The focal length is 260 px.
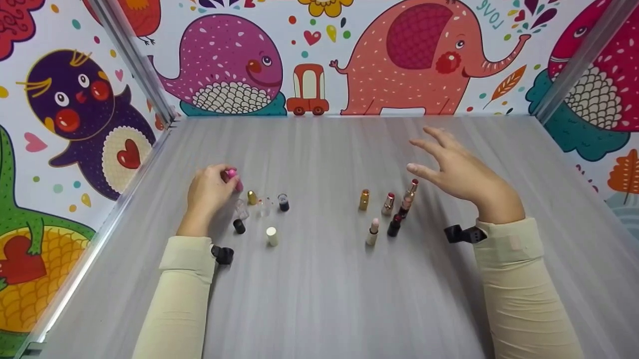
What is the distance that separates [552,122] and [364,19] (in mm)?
657

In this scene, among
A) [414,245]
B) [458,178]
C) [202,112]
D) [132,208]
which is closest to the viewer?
[458,178]

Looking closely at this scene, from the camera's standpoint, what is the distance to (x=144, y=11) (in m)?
0.646

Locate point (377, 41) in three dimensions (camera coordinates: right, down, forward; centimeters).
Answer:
(15.2, -35.2, 68.9)

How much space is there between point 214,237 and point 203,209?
0.392 ft

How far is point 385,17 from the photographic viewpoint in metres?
0.645

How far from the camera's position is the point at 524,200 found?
1.985ft

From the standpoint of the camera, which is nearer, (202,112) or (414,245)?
(414,245)

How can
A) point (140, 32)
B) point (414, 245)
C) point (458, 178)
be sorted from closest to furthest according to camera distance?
point (458, 178), point (414, 245), point (140, 32)

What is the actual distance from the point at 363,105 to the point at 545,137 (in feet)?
1.691

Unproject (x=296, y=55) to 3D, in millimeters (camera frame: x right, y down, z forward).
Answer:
(-64, -330, 720)

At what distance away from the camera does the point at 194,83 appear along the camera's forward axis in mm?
794

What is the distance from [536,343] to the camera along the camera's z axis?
342 millimetres

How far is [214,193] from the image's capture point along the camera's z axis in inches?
19.28

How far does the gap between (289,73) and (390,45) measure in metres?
0.290

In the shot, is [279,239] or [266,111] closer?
[279,239]

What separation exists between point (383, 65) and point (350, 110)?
0.555 ft

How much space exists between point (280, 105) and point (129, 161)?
1.521 ft

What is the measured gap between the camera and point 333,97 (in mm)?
817

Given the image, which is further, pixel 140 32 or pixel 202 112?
pixel 202 112

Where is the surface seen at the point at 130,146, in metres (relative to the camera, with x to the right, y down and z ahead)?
(-0.535, -0.080, 0.735)

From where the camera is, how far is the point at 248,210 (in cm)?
60.1

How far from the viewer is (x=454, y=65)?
28.58 inches
